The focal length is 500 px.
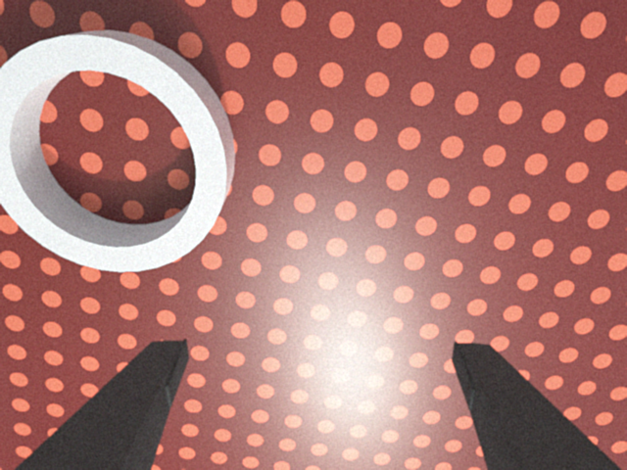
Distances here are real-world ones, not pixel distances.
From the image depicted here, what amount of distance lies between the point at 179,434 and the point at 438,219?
203mm

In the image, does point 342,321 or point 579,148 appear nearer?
point 579,148

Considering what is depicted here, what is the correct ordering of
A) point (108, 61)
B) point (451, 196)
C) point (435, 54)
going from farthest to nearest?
point (451, 196) → point (435, 54) → point (108, 61)

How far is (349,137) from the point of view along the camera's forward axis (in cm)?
22.6

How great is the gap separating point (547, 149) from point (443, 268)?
0.243 feet

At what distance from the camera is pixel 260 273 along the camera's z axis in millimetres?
258

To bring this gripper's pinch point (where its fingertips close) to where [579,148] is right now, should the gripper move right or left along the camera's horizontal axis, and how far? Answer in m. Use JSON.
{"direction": "right", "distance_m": 0.119}

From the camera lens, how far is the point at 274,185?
0.237m

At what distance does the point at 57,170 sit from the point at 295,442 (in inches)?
8.09

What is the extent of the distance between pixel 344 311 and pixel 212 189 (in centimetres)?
10.1

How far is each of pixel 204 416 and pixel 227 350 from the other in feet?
0.174

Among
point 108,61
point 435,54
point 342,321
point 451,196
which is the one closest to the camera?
point 108,61

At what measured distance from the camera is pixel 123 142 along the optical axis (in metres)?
0.228

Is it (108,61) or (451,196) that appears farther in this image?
(451,196)

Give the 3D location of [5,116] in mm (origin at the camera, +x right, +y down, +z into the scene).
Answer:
(-122, -47, 199)

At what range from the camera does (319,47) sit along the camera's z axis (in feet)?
0.688

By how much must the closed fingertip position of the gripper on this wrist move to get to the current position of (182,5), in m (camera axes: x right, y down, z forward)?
(-0.054, -0.119, 0.085)

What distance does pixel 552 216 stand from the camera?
243 mm

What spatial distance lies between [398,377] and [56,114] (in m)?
0.220

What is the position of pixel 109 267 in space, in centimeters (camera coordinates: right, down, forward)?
(-9.3, 1.5, 22.9)

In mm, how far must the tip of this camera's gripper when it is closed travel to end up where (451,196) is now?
144

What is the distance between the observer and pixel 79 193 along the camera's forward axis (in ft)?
0.784

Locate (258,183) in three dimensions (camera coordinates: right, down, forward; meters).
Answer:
(-0.026, -0.024, 0.236)

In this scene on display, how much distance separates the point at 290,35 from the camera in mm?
208

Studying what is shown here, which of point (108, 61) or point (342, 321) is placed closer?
point (108, 61)

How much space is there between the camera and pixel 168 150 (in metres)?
0.229
